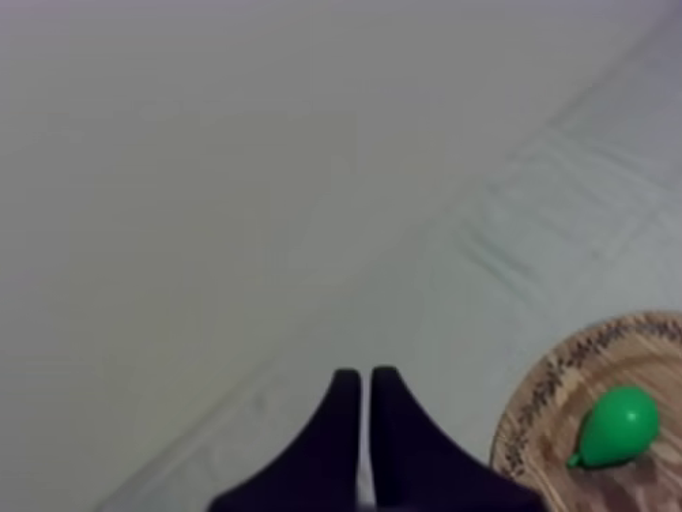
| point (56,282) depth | 0.501m |
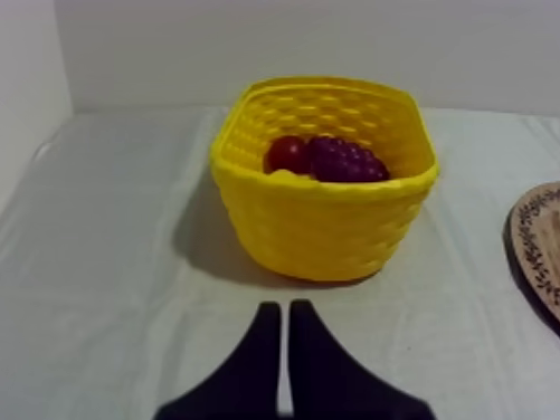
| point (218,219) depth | 0.446m |
